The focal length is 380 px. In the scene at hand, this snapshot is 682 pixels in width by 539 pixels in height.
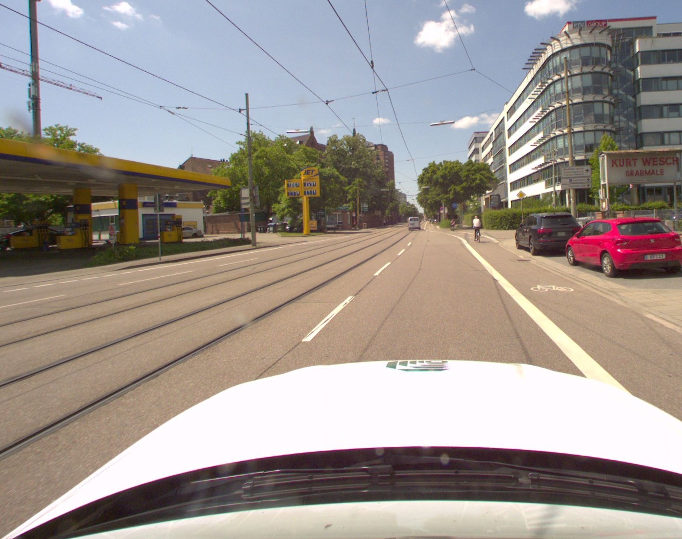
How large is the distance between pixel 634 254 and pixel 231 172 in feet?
207

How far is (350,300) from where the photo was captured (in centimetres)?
740

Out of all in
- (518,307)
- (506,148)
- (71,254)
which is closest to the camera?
(518,307)

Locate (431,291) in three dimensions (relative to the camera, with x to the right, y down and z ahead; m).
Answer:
(1.98, 0.47, 8.03)

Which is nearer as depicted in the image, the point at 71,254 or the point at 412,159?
the point at 412,159

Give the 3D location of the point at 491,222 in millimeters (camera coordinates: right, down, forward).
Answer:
(15908, -4701, 37466)

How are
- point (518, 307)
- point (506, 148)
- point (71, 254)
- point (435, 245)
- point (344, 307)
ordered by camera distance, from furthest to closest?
point (506, 148) > point (71, 254) > point (435, 245) > point (344, 307) > point (518, 307)

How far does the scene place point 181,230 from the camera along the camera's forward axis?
3431cm

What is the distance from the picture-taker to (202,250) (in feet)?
89.0

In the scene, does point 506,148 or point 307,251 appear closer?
point 307,251

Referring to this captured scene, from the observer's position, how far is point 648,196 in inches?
1429

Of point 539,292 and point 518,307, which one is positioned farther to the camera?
point 539,292

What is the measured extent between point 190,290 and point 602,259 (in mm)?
10367

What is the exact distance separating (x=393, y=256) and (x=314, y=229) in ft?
112

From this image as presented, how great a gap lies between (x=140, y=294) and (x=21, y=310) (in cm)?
197

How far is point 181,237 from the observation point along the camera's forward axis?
1357 inches

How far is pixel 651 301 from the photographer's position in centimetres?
583

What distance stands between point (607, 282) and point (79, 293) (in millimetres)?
12691

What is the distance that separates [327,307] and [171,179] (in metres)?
25.1

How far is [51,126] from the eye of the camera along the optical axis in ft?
201

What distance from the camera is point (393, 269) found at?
1157cm

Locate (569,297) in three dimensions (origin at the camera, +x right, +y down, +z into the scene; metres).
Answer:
(4.38, 0.57, 6.68)

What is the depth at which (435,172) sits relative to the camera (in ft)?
154
